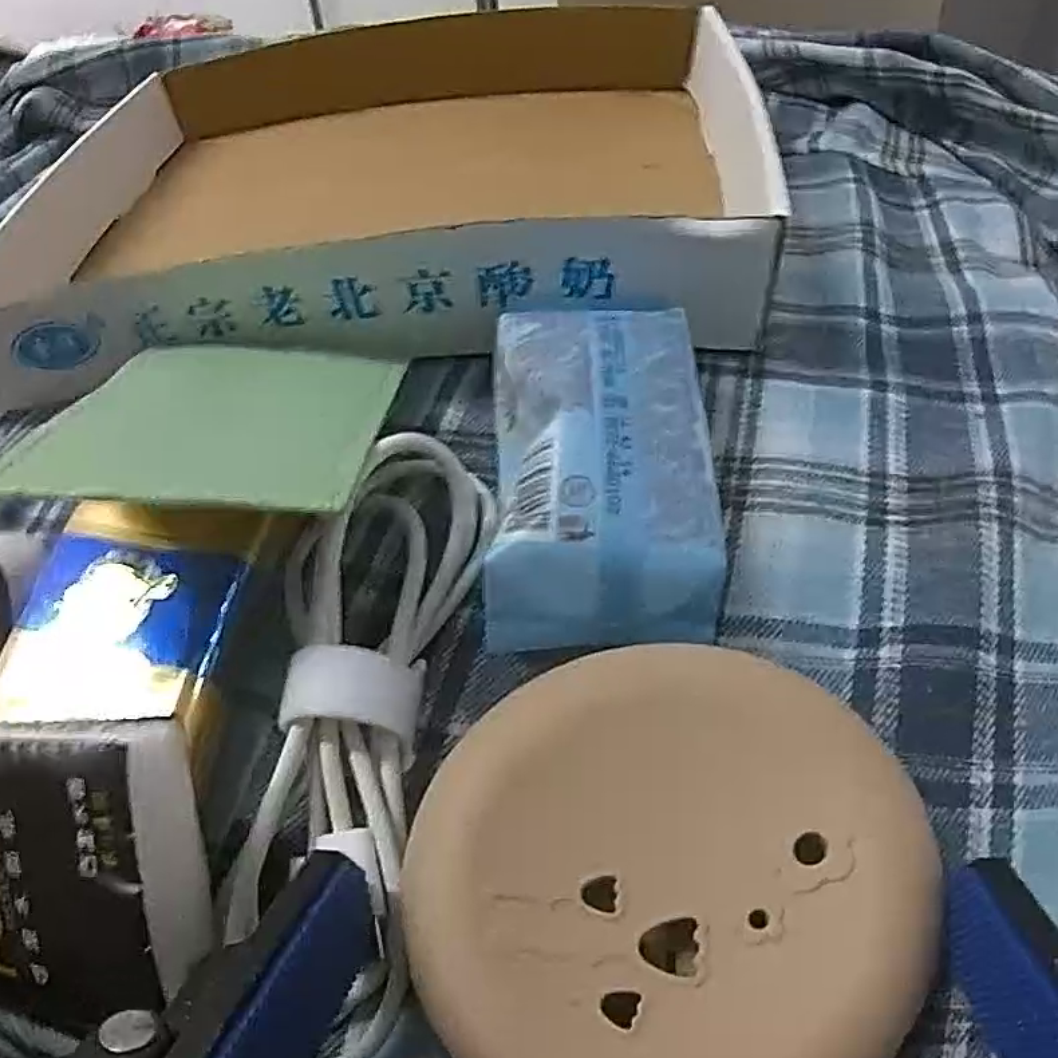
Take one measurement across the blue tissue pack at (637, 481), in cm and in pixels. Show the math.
Actual size ≈ 3.9 cm
Edge pixels: (497, 481), (715, 481)
Apparent size = 715 − 497 = 218 px
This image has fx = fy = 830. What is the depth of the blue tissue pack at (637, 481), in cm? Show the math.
Distance from the camera = focal length × actual size ÷ apparent size = 830 × 3.9 ÷ 218 = 14.8 cm
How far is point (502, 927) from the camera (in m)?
0.104
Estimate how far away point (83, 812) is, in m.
0.094
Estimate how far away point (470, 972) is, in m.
0.101
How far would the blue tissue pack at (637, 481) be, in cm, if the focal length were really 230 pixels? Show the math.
Distance from the camera = focal length × actual size ÷ apparent size = 230 × 3.9 ÷ 218 = 4.1 cm
